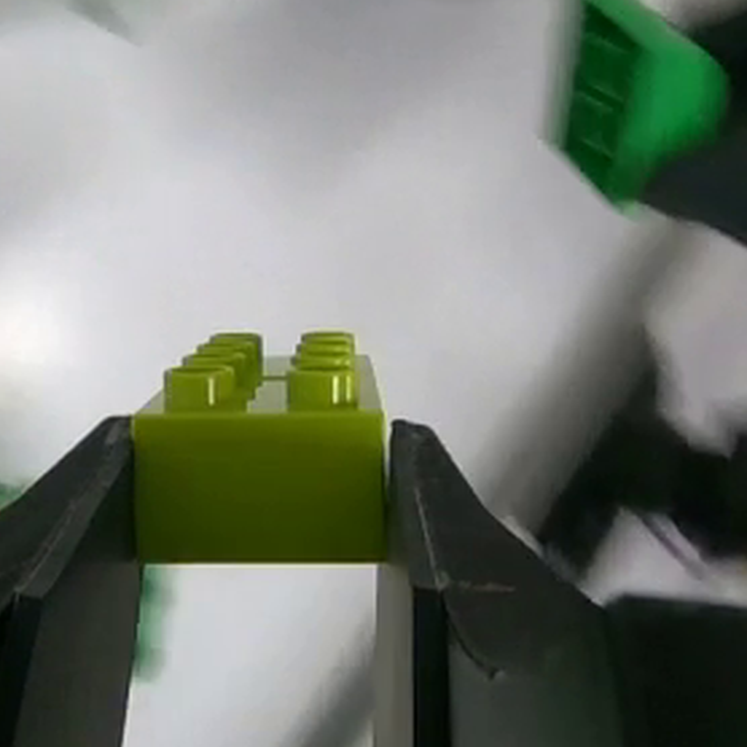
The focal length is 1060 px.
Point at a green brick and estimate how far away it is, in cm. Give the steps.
Location: (259, 468)
Edge pixels: (135, 448), (382, 448)
Size in pixels = 382 - 135 = 247 px
Actual size ≈ 3.1 cm
Depth = focal length * actual size / size in pixels = 1060 * 3.1 / 247 = 13.3 cm
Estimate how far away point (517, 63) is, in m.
0.561
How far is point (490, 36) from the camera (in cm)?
53.9
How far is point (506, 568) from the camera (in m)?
0.092
